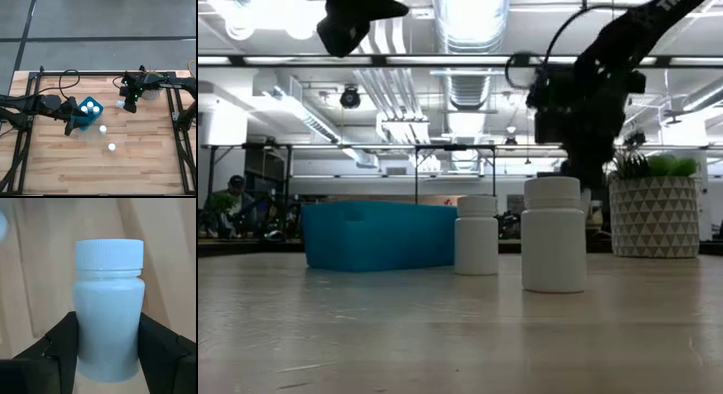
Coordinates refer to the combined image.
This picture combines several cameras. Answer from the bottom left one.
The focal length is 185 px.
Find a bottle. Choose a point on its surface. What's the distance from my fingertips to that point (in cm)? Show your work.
Where the fingertips would meet: at (110, 322), depth ≈ 10.9 cm
Bottle: at (109, 303), depth ≈ 8.3 cm
Forward = object depth - fingertip depth = 8.3 - 10.9 = -2.6 cm
Right of the fingertips ≈ -0.3 cm
Down from the fingertips ≈ -1.3 cm
Total distance = sqrt(forward^2 + right^2 + down^2) = sqrt((-2.6)^2 + (-0.3)^2 + (-1.3)^2) = 2.9 cm
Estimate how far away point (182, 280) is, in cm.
16.8
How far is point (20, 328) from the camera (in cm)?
21.4
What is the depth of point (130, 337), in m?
0.09
